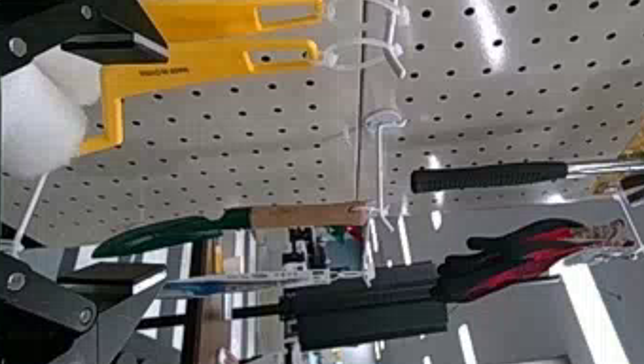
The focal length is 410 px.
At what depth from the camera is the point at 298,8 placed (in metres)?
0.258

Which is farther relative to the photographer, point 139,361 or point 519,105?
point 139,361

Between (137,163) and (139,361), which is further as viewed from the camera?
(139,361)

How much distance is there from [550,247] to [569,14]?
0.914ft

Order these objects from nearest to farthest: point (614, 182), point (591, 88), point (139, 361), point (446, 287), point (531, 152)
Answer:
point (591, 88)
point (614, 182)
point (531, 152)
point (446, 287)
point (139, 361)

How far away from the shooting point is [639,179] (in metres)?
0.375

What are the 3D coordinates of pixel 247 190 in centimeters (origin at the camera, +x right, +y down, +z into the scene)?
(-8.2, 0.9, 46.3)

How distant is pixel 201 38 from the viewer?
0.609 feet

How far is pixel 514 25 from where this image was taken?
28.0 cm

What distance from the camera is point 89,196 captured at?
451 millimetres

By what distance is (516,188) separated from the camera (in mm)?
503

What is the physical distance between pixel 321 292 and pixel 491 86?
1.630 m

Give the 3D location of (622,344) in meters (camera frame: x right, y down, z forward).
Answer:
(1.867, 1.011, 2.469)

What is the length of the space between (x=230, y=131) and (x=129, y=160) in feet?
0.350

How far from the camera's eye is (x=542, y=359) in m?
2.826

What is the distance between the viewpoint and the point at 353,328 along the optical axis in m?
1.919

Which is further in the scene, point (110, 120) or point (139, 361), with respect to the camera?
point (139, 361)

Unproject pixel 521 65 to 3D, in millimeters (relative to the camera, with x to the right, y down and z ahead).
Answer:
(161, -94, 316)

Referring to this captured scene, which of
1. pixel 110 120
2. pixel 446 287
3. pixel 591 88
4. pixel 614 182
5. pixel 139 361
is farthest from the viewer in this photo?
pixel 139 361

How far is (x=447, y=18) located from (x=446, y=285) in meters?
0.316

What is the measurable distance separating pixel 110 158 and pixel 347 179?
9.33 inches

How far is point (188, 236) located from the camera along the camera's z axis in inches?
13.03

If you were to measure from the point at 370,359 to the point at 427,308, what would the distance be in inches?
110.90
